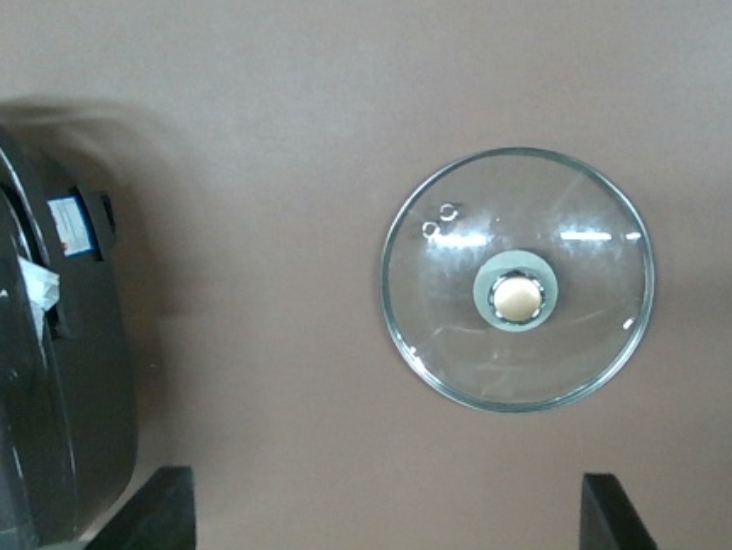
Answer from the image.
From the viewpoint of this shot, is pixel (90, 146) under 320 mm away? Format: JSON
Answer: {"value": false}
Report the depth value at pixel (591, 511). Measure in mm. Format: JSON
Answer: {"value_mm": 142}
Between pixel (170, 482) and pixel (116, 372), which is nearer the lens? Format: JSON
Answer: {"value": "pixel (170, 482)"}
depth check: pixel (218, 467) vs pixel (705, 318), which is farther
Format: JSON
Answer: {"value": "pixel (218, 467)"}
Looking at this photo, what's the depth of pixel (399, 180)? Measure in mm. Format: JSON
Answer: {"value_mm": 576}
